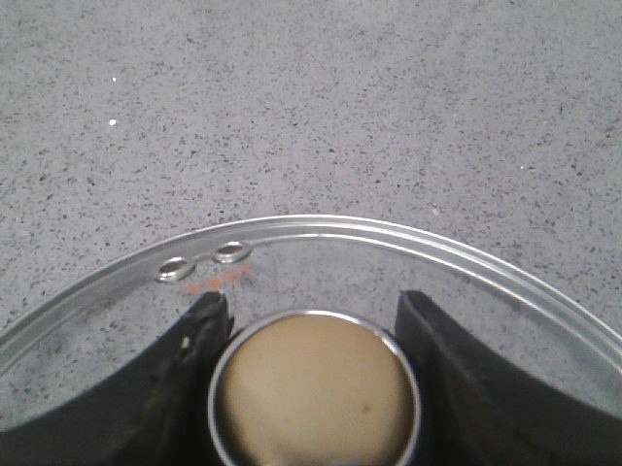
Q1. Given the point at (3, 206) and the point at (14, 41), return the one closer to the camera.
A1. Between the point at (3, 206) and the point at (14, 41), the lens is nearest to the point at (3, 206).

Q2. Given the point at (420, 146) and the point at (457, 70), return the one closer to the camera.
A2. Between the point at (420, 146) and the point at (457, 70), the lens is nearest to the point at (420, 146).

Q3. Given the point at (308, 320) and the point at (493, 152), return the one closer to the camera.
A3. Between the point at (308, 320) and the point at (493, 152), the lens is nearest to the point at (308, 320).

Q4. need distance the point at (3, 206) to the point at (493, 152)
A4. The vector from the point at (3, 206) to the point at (493, 152) has a length of 0.257 metres.

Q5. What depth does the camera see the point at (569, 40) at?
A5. The distance from the camera to the point at (569, 40) is 0.345 metres.

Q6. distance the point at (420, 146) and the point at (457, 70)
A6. The straight-line distance between the point at (420, 146) and the point at (457, 70) is 0.080 metres.

